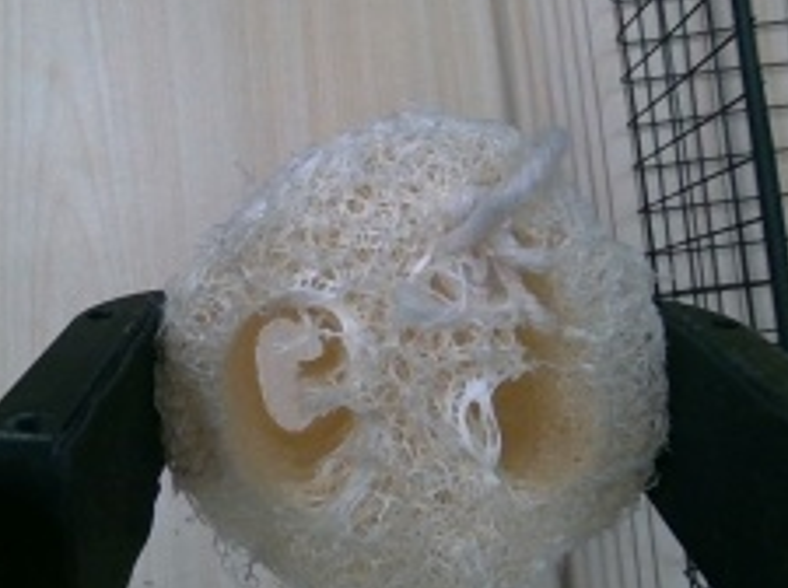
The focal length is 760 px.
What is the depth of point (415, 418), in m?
0.075
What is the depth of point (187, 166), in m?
0.237
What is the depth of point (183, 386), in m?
0.081
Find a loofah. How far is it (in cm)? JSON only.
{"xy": [411, 379], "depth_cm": 7.5}
